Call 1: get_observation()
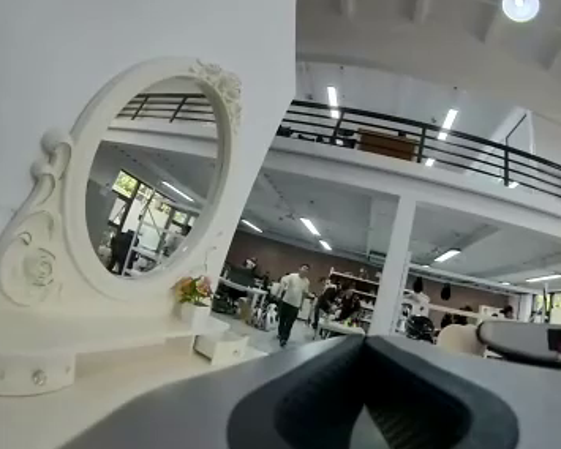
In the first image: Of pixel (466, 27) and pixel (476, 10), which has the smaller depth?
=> pixel (476, 10)
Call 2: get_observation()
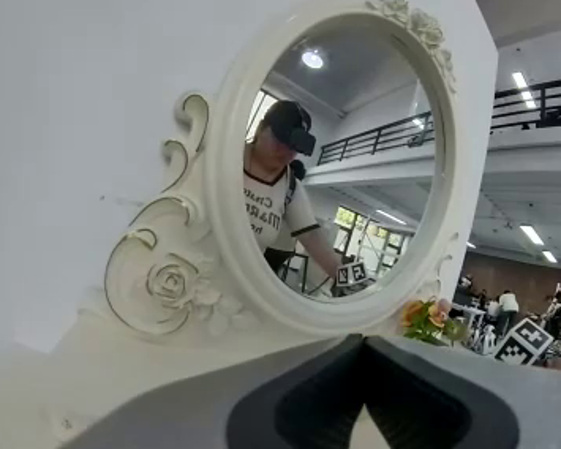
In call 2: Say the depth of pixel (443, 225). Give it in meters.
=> 0.4
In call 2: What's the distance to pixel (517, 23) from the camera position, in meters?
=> 1.6
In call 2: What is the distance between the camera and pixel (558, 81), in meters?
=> 1.2
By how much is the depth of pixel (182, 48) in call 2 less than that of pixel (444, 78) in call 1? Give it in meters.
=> 2.7
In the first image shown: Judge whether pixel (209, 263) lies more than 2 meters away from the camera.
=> No
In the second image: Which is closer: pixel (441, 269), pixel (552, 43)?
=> pixel (441, 269)
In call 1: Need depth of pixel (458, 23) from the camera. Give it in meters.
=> 2.6
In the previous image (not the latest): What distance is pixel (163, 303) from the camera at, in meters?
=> 0.7
